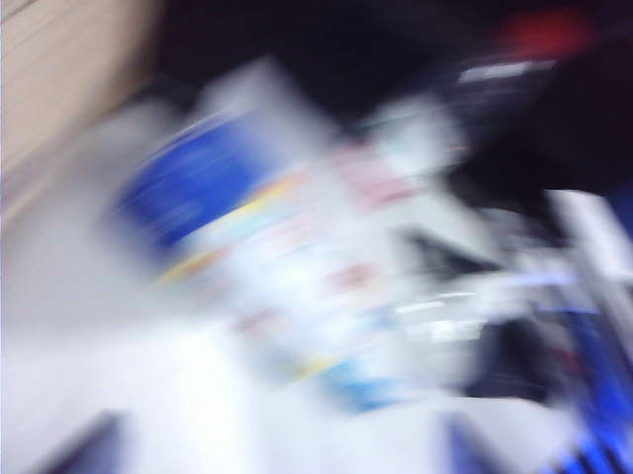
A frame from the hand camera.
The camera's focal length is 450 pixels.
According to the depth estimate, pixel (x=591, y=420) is sixty-four centimetres from the camera.
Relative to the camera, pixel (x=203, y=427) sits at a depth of twenty-five centimetres.
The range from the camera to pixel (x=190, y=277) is twenty-seven centimetres.
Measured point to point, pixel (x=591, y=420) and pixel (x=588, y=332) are twelve centimetres apart.
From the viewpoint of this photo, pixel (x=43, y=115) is twenty centimetres away.
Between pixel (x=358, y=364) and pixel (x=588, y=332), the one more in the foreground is pixel (x=358, y=364).
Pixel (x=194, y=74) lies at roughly thirty-four centimetres from the camera.
